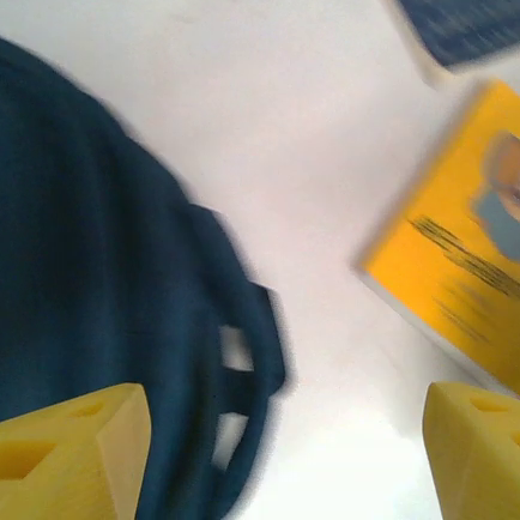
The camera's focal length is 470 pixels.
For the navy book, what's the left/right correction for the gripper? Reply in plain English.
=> Just about 0.164 meters to the right.
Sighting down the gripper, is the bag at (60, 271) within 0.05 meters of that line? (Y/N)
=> N
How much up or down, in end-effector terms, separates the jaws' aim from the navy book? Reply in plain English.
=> Just 0.076 meters up.
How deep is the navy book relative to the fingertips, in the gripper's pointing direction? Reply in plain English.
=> 0.374 meters from the fingertips.
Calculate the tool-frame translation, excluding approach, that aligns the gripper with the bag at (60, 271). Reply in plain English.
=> It's 0.101 meters to the left and 0.036 meters down in the gripper's frame.
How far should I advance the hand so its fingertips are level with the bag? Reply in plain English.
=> About 0.114 meters along the axis.
